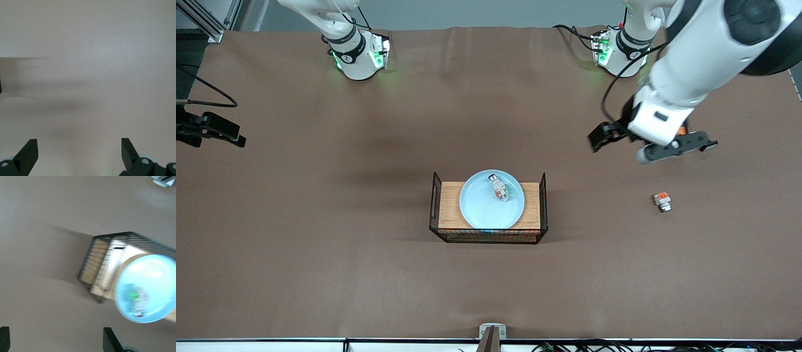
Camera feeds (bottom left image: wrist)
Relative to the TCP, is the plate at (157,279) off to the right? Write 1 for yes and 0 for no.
1
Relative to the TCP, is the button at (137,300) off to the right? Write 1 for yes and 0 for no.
1
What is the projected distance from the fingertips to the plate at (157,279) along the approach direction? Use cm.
26.5 cm
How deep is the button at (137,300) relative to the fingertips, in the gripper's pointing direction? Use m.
0.234 m
